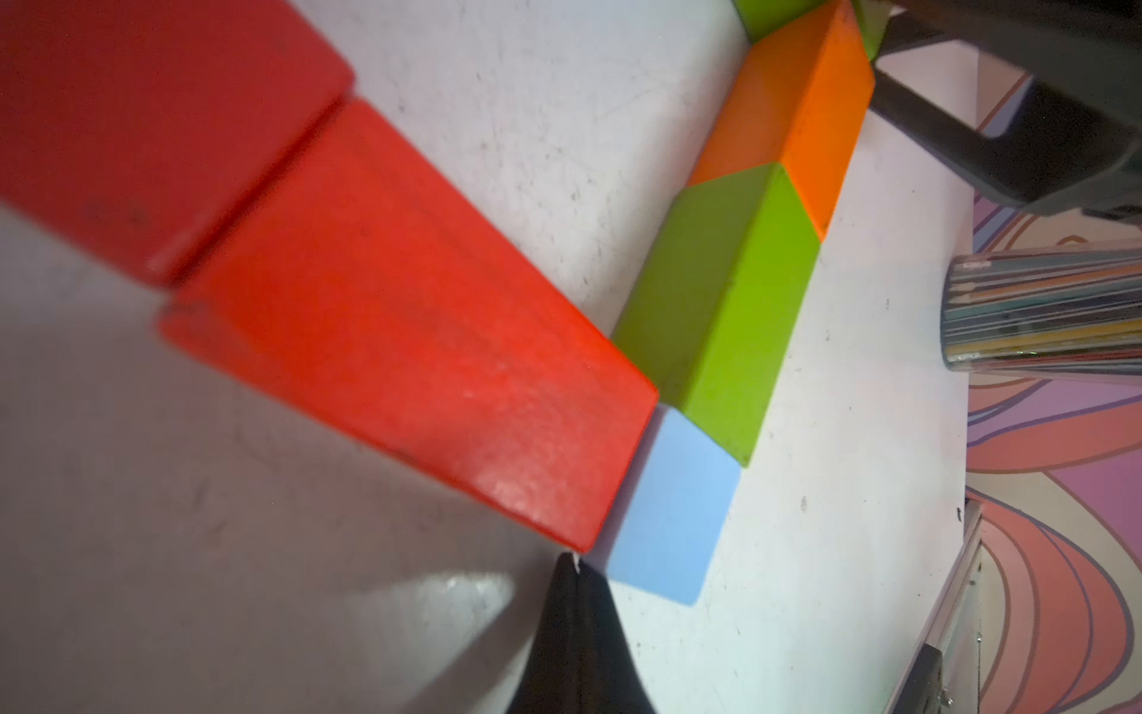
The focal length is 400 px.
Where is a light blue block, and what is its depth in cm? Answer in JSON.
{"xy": [671, 513], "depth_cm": 7.7}
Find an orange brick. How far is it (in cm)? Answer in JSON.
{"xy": [797, 112], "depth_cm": 9.8}
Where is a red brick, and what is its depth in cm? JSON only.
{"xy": [402, 345], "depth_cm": 4.8}
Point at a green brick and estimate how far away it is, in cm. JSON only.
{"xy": [723, 310], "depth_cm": 8.4}
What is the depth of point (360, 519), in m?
0.069
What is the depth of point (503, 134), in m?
0.075
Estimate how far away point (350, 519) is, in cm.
6.8
